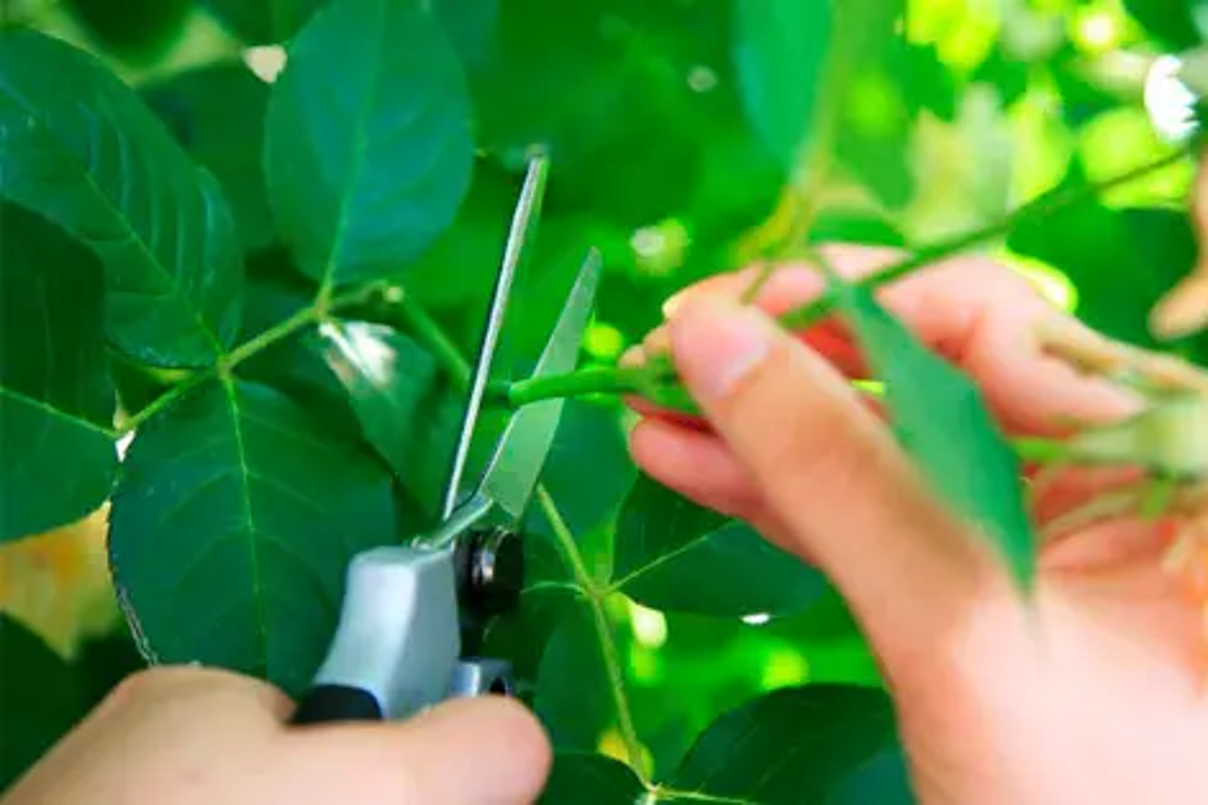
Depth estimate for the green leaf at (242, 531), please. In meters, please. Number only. 0.474
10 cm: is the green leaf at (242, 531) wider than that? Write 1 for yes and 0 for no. 0
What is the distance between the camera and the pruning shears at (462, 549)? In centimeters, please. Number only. 47.6
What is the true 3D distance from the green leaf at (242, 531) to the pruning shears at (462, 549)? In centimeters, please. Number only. 4.3
